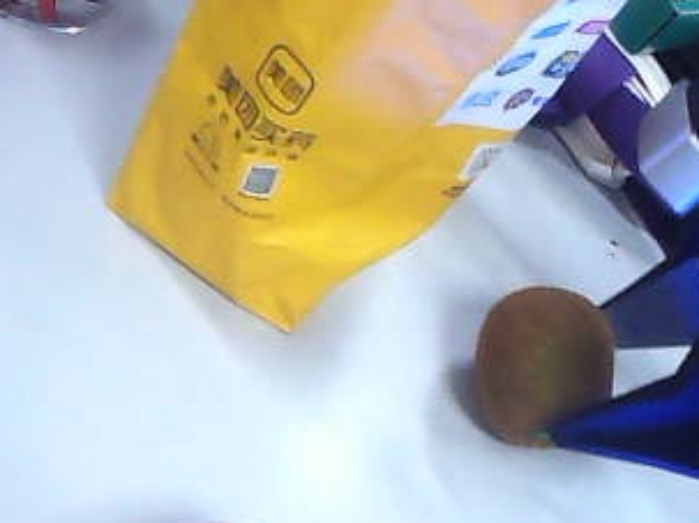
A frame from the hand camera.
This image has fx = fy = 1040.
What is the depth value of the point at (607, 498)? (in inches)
17.5 inches.
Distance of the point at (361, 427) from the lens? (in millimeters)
416 millimeters.
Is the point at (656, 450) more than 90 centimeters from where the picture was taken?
No.
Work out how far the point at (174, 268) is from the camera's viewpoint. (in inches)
16.9 inches.
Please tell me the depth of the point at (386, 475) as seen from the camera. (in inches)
15.9 inches.
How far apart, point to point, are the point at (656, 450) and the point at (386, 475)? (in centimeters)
10.4 centimeters.
